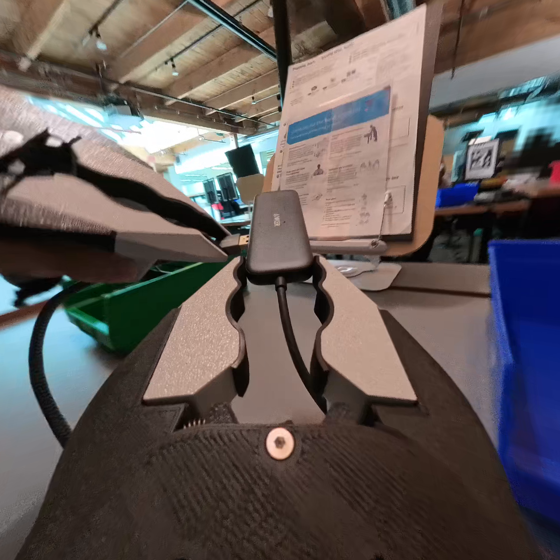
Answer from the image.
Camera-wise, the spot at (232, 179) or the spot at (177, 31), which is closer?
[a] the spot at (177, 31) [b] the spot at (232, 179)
b
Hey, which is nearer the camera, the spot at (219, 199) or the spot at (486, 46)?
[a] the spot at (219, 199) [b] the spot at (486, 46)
a
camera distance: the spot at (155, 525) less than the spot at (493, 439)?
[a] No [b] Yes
b
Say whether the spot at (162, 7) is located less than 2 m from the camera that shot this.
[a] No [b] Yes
a
